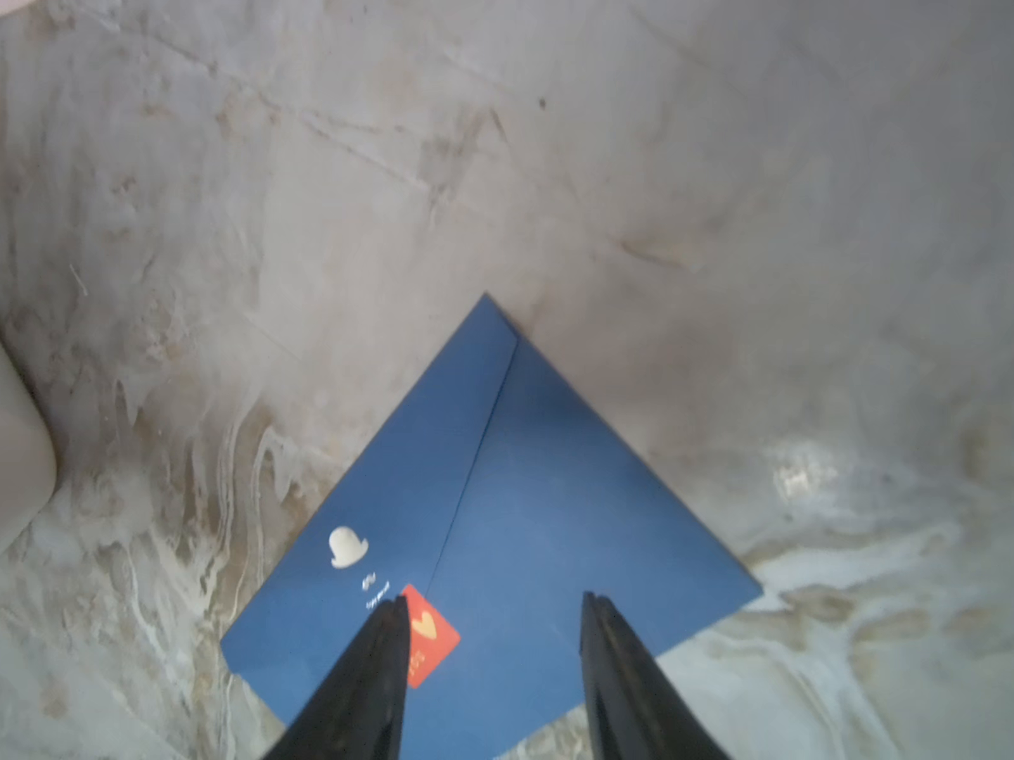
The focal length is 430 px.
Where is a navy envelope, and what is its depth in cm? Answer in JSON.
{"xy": [498, 497], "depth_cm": 13.8}
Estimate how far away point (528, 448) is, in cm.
13.0
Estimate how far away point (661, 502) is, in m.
0.119
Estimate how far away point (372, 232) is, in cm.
13.5
